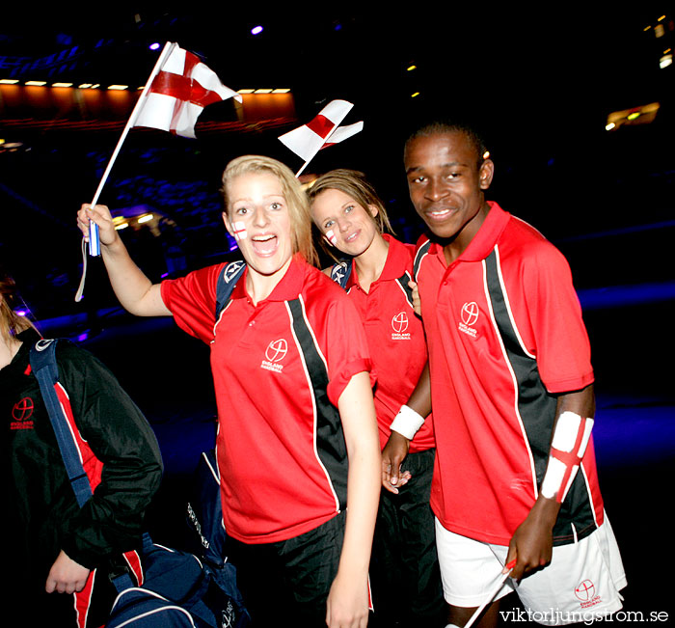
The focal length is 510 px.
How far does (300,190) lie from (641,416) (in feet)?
14.8

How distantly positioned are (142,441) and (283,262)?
828mm

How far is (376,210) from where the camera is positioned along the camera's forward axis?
10.1ft

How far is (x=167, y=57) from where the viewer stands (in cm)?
234

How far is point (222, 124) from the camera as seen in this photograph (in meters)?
20.2

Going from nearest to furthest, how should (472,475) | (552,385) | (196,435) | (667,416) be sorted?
(552,385)
(472,475)
(667,416)
(196,435)

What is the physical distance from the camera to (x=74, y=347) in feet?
5.93

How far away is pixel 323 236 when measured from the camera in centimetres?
319

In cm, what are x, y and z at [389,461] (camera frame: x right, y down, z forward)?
(24, 68, 238)

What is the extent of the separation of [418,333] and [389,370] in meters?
0.25

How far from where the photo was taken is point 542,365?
1665 millimetres

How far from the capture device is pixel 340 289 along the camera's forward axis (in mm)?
1855

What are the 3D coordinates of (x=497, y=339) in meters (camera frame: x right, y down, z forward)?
(0.56, 0.09, 1.81)

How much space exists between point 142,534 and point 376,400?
131 cm

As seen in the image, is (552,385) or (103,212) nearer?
(552,385)

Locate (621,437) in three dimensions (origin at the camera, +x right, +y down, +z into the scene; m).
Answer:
(2.57, 1.12, 4.63)

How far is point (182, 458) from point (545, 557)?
444 centimetres

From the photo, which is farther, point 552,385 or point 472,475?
point 472,475

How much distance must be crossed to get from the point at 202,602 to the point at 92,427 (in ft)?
2.81

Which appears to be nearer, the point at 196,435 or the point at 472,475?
the point at 472,475

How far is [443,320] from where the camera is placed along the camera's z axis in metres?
2.01

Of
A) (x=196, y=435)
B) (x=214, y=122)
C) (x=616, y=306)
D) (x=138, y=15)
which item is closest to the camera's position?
(x=196, y=435)

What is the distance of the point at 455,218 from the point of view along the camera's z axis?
200 centimetres
